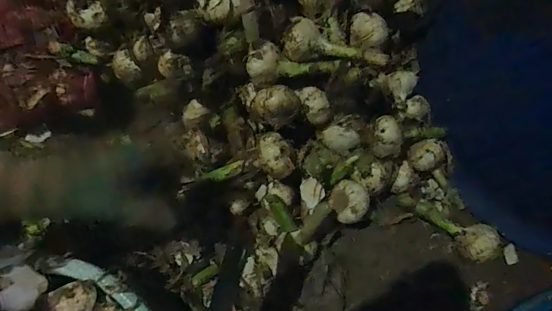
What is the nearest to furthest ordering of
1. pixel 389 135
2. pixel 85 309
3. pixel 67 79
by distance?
pixel 85 309
pixel 389 135
pixel 67 79

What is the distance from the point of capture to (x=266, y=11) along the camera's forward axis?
386mm

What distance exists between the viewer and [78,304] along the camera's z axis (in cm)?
37.6

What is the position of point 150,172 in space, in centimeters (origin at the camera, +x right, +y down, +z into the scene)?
(-11.5, 1.6, 32.6)

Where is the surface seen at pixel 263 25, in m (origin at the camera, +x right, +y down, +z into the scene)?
(-0.014, -0.144, 0.393)

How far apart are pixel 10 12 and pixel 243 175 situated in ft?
1.253

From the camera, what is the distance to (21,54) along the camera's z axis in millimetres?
474

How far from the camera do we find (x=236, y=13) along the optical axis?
0.365 metres

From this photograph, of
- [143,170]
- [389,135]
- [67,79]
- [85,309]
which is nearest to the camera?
[143,170]

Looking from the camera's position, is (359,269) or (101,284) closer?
(101,284)

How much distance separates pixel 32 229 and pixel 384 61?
534 millimetres

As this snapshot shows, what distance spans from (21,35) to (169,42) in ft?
0.826

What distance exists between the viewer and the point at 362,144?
1.520ft

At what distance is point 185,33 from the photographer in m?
0.382

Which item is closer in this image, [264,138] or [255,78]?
[255,78]

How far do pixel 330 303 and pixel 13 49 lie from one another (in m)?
0.548

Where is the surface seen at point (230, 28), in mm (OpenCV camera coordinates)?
(-48, -134, 376)

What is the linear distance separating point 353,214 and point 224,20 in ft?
0.912

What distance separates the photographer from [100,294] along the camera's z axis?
0.403m

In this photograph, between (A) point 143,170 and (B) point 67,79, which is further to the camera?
(B) point 67,79

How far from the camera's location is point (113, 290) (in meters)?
0.404

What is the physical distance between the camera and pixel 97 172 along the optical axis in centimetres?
30.2
